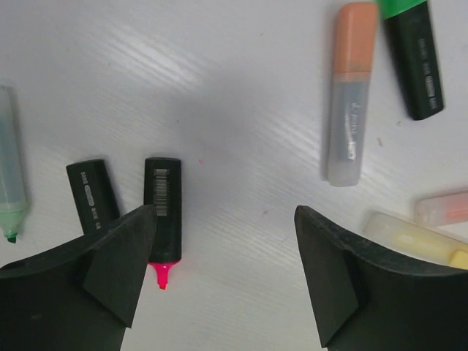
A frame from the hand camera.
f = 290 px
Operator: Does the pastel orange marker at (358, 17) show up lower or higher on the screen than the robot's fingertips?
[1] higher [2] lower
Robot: 1
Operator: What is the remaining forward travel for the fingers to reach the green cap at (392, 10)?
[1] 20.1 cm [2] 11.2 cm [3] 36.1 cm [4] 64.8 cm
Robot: 2
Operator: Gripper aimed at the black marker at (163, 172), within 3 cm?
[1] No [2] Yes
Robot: 1
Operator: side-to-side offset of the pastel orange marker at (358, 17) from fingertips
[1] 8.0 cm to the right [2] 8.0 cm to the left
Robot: 1
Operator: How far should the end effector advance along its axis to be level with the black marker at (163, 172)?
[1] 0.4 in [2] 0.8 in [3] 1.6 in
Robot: 3
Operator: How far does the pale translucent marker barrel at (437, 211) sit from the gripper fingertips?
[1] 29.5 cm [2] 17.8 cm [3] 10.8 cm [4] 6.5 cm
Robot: 2
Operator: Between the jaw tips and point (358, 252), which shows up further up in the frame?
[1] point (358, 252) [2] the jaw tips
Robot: 2
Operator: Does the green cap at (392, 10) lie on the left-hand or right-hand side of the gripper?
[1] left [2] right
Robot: 2
